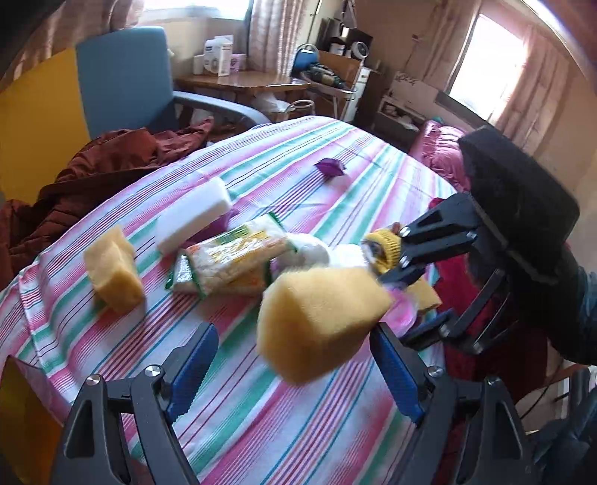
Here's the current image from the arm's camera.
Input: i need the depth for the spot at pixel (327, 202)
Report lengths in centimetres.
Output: Maybe 35.0 centimetres.
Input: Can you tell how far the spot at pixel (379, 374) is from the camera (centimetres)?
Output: Somewhere near 19.8 centimetres.
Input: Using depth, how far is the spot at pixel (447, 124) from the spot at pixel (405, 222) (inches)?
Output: That's roughly 105.6 inches.
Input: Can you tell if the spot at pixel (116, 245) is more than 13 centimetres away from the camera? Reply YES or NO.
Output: YES
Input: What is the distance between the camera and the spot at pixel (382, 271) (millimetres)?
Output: The camera is 245 millimetres from the spot at pixel (382, 271).
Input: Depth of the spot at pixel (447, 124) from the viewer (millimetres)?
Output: 1869 millimetres, roughly.
